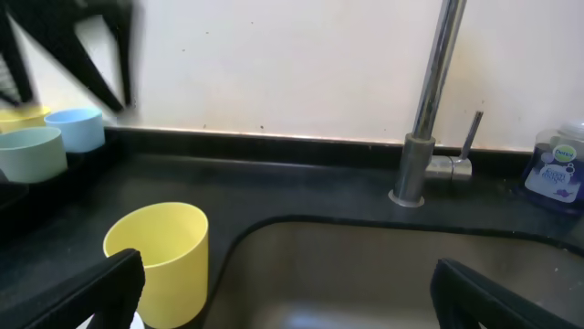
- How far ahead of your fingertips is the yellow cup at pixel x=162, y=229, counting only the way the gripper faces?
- 0.13 m
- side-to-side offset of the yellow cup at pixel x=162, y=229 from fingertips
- left: 0.11 m
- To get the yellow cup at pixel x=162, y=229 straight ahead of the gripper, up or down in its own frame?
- down
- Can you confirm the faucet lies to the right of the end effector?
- yes
